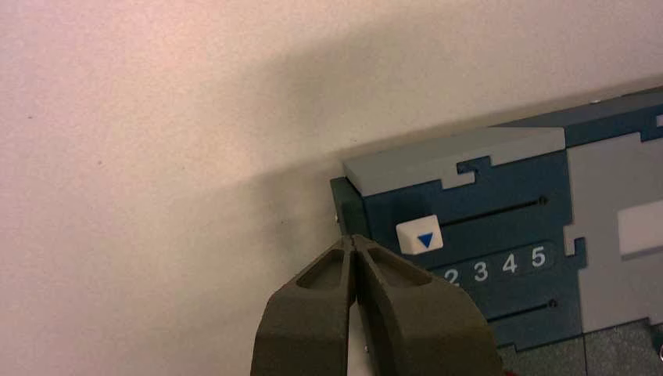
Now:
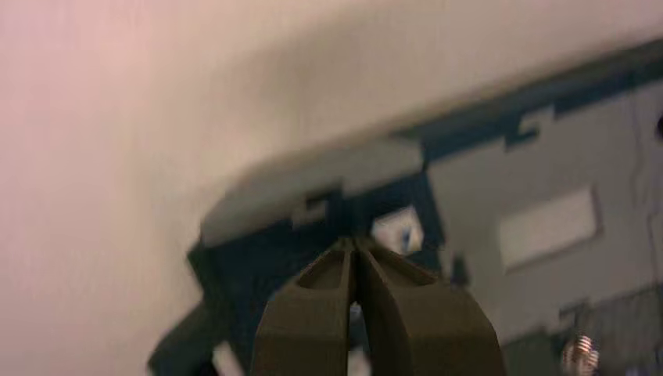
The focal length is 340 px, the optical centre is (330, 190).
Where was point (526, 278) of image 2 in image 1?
[638, 268]
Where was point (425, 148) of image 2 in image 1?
[568, 132]
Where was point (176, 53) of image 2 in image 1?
[310, 30]
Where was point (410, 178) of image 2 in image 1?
[551, 157]
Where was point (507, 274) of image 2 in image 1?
[621, 261]
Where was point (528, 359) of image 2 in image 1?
[629, 348]
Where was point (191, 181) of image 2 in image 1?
[302, 150]
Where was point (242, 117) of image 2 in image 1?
[359, 96]
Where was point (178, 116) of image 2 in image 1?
[302, 87]
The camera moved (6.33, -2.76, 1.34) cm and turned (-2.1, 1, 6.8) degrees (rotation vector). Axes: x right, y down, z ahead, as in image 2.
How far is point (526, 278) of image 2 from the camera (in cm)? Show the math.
Same point in image 1: (638, 268)
Lens distortion: small
Corrected for the turn = (638, 268) rotated by (2.1, -1, -6.8) degrees = (632, 218)
Disparity in x = 632 - 526 = 106 px
Pixels from centre = 632 - 330 = 302 px
Depth = (focal length * move right - pixels from centre * move ahead) / disparity = (340 * 6.33 - 302 * 1.34) / 106 = (2152.2 - 404.68) / 106 = 1747.52 / 106 = 16.5 cm
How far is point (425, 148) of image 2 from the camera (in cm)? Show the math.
Same point in image 1: (568, 132)
Lens distortion: small
Corrected for the turn = (568, 132) rotated by (2.1, -1, -6.8) degrees = (552, 92)
Disparity in x = 552 - 425 = 127 px
Pixels from centre = 552 - 330 = 222 px
Depth = (focal length * move right - pixels from centre * move ahead) / disparity = (340 * 6.33 - 222 * 1.34) / 127 = (2152.2 - 297.48) / 127 = 1854.72 / 127 = 14.6 cm
